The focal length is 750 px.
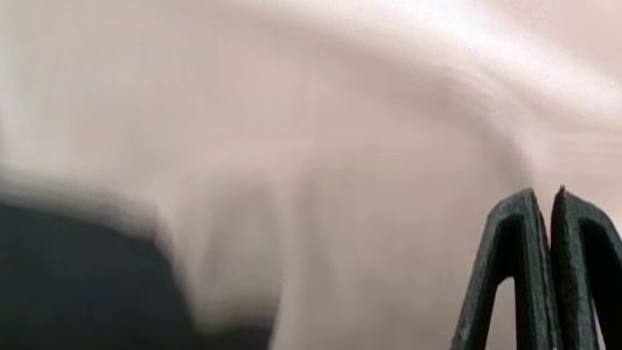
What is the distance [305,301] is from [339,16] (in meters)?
0.112

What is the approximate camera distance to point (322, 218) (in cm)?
28.4

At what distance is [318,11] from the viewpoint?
31.2 cm

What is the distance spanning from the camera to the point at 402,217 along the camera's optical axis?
27.5 centimetres

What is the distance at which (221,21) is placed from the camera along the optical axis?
1.051ft

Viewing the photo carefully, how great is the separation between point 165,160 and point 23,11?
0.333ft

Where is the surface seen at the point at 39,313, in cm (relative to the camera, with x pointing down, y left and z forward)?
(5.7, 10.7, 33.0)

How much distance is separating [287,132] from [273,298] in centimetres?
6.3

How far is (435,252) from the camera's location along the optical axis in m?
0.277

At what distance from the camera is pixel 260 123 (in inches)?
11.57

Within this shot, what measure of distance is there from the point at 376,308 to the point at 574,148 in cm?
9.6

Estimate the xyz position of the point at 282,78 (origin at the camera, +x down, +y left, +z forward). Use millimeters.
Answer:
(-36, 9, 298)

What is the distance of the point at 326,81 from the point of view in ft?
0.959

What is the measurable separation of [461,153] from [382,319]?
0.071 metres

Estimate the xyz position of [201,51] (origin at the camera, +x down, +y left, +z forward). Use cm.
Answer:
(-4.7, 4.0, 31.4)

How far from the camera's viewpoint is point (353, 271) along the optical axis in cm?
28.5

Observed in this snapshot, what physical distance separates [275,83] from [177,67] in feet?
0.132

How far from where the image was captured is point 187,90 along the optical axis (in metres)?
0.305
